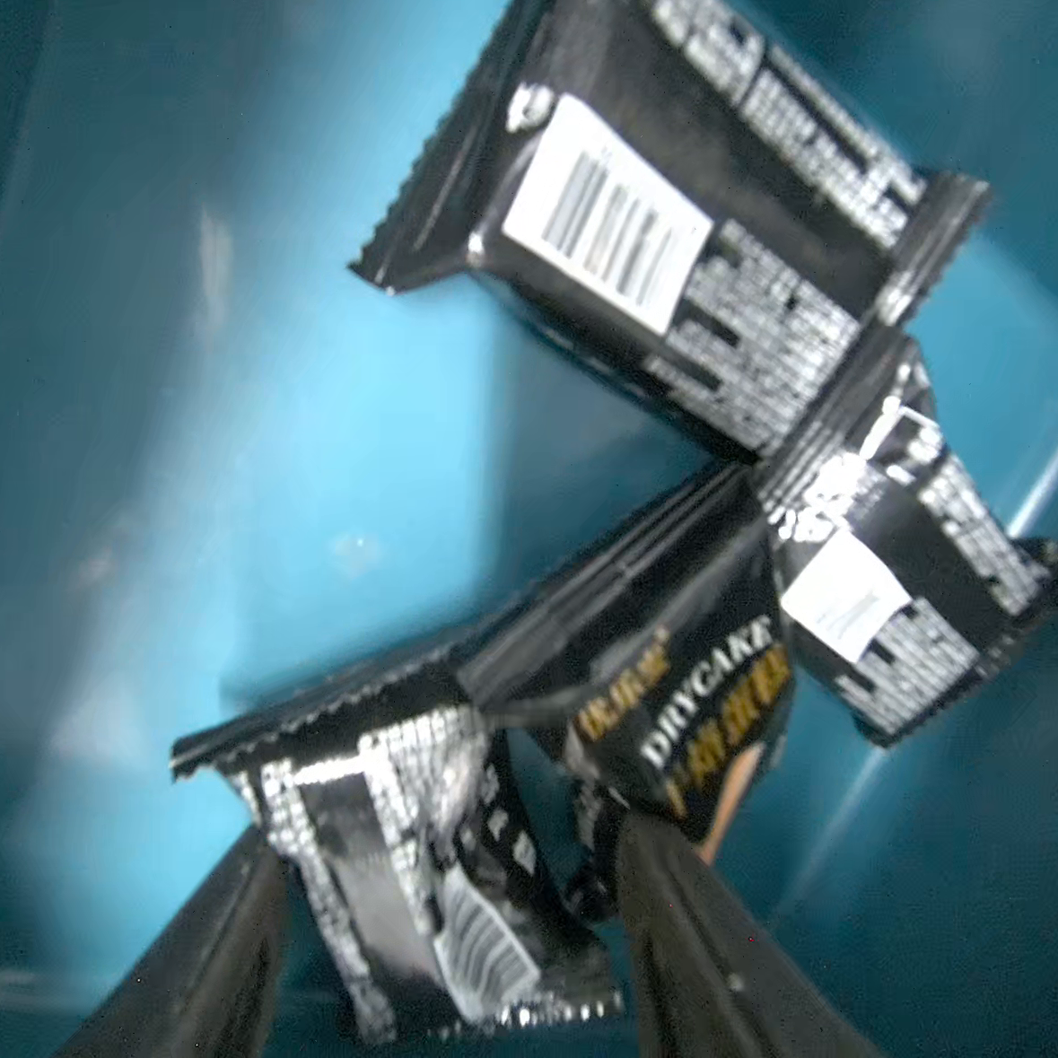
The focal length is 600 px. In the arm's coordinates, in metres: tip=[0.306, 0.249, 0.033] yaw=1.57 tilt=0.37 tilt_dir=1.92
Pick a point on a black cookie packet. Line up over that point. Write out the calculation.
Black cookie packet: at (413, 876)
Where the gripper would land: (444, 860)
Gap right in the picture ≈ -0.007 m
Gap up in the picture ≈ 0.004 m
Picture right, in the arm's axes = (cos(yaw), sin(yaw)) = (cos(1.57), sin(1.57)) = (0.001, 1.000)
Picture up, in the arm's axes = (-sin(yaw), cos(yaw)) = (-1.000, 0.001)
Move = gap right × picture right + gap up × picture up = -0.007 × (0.001, 1.000) + 0.004 × (-1.000, 0.001) = (-0.004, -0.007) m
New position = tip + move = (0.306, 0.249) + (-0.004, -0.007) = (0.302, 0.242) m
Distance to move = √((-0.004)² + (-0.007)²) = 0.008 m
Lined up to begin with (within 0.02 m)? 0.008 < 0.02, so yes
